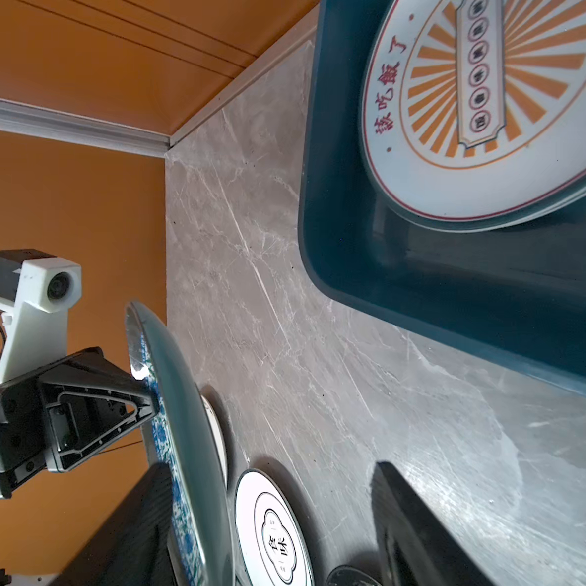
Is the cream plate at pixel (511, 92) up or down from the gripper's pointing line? up
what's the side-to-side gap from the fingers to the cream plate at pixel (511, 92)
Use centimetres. 13.5 cm to the right
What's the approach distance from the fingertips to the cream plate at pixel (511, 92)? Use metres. 0.146 m
